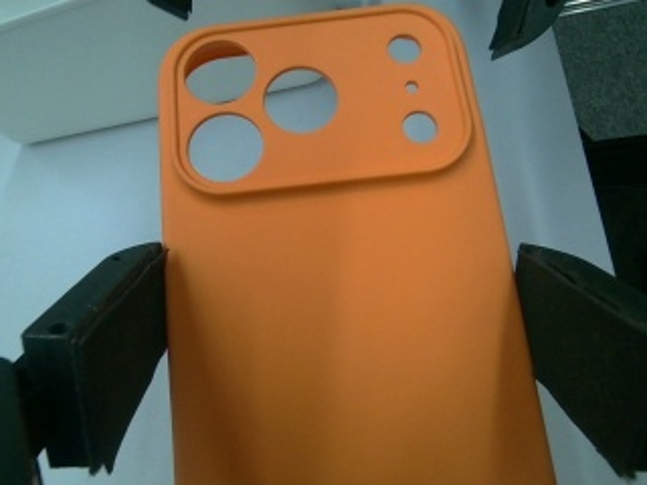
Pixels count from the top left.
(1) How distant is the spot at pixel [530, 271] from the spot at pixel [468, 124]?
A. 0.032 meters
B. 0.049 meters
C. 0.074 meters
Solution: A
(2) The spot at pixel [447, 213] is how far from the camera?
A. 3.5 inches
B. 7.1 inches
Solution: A
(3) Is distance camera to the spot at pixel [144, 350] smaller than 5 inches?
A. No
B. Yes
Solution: B
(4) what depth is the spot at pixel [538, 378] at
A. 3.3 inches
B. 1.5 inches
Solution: A
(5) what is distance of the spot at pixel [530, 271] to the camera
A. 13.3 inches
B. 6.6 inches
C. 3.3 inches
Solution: C
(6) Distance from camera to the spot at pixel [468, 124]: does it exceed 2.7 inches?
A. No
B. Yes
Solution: B
